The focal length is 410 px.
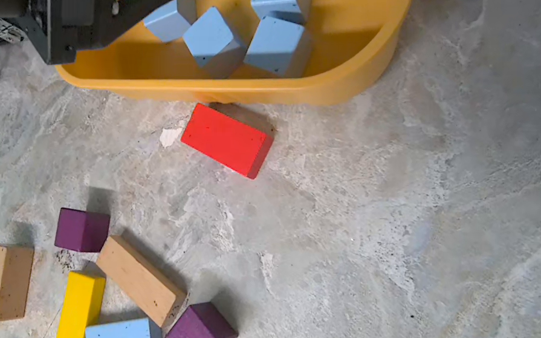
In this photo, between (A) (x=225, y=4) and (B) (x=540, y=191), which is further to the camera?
(A) (x=225, y=4)

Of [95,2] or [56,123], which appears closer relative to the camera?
[95,2]

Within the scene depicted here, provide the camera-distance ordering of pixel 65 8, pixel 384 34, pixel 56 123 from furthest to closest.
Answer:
1. pixel 56 123
2. pixel 384 34
3. pixel 65 8

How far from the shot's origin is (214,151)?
0.281 metres

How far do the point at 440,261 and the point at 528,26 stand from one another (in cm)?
12.7

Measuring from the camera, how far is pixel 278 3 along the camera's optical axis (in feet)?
0.885

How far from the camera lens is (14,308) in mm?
312

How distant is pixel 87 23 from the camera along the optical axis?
18.2cm

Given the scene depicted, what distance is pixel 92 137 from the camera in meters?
0.333

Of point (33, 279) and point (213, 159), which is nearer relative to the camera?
point (213, 159)

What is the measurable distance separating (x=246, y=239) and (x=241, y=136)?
65 millimetres

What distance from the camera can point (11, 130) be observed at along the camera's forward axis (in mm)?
367

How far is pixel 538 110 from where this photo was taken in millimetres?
247

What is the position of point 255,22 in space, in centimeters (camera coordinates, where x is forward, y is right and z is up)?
(30.4, -1.3, 9.9)

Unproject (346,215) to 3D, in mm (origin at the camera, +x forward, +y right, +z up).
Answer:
(263, 43, -27)

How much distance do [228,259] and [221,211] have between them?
31 millimetres

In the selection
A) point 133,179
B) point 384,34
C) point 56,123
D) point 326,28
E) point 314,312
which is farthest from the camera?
point 56,123

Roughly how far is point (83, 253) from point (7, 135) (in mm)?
157

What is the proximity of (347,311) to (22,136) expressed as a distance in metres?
0.324

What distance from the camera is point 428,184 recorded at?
25.4cm

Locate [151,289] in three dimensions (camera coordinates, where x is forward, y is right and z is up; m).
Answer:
(0.276, -0.084, -0.080)

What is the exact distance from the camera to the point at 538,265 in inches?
9.21

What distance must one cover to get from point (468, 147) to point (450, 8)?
7.8 centimetres
